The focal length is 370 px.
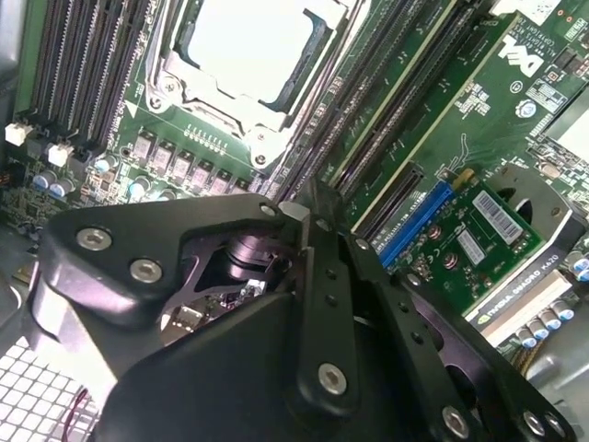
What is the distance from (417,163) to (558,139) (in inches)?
2.38

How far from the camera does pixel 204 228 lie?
95 millimetres

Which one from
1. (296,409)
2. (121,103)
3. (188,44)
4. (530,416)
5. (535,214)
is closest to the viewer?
(296,409)

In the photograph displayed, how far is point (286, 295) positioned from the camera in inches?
3.58

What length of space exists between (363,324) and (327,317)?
21 millimetres

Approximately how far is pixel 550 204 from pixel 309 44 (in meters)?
0.109

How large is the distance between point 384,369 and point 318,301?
0.021 metres

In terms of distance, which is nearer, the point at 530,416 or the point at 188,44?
the point at 530,416

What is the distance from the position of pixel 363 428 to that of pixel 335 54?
140 millimetres

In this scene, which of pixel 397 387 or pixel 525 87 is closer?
pixel 397 387

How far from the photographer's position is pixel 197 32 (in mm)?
150

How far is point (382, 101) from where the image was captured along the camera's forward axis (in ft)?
0.539

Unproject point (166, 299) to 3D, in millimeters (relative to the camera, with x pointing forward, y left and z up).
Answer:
(72, 25, -16)

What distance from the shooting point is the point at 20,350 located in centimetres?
17.1

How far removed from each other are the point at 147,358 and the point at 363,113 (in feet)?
0.459

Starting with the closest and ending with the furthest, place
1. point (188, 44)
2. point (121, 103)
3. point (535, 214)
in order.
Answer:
point (535, 214) → point (188, 44) → point (121, 103)

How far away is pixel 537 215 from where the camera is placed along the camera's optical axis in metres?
0.127

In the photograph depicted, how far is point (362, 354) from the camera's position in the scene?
0.276 ft

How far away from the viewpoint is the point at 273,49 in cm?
15.1

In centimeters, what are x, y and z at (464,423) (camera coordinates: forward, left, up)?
(6.7, -3.2, -3.8)

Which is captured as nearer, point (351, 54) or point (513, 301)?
point (513, 301)

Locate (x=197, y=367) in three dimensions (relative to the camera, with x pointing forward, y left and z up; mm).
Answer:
(63, 17, -26)

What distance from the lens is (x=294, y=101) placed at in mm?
164
